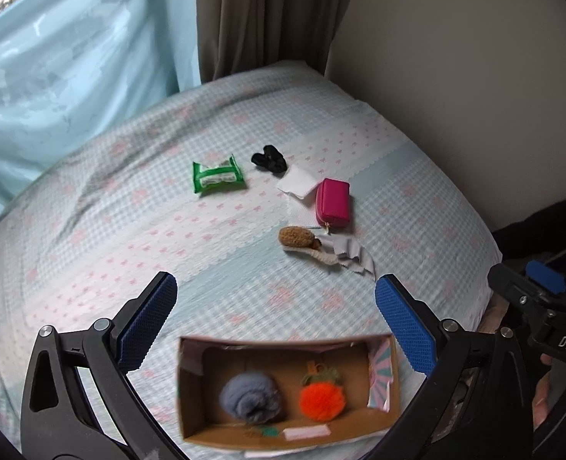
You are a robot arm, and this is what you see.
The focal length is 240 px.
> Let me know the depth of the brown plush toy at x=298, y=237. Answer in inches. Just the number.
16.7
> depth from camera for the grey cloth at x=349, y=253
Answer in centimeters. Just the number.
45.6
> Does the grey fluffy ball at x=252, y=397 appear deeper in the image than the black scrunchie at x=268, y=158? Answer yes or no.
No.
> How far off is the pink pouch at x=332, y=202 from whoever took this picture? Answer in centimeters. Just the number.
46.8
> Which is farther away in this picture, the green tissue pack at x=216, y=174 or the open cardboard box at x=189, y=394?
green tissue pack
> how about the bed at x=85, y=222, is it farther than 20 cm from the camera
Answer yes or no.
Yes.
